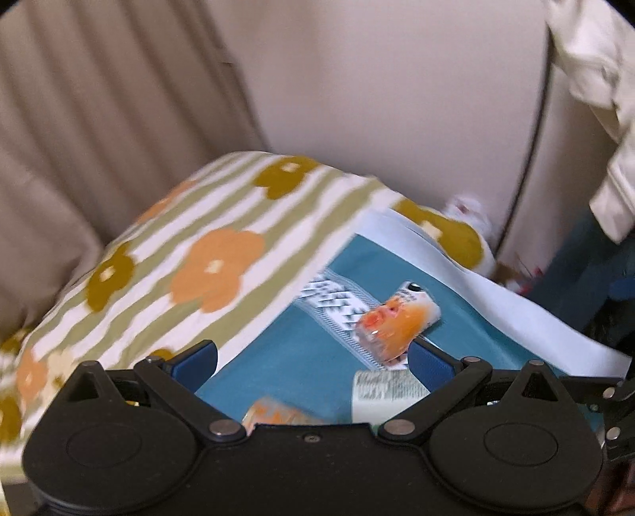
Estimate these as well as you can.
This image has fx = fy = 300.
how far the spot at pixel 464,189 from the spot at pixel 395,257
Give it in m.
0.458 meters
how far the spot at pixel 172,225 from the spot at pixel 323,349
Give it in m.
0.776 meters
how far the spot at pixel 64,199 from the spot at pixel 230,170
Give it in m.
0.646 meters
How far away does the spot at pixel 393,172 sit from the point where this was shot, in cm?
81.7 centimeters
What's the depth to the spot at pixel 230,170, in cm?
104.2 centimeters
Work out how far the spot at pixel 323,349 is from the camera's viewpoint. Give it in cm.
34.5 centimeters
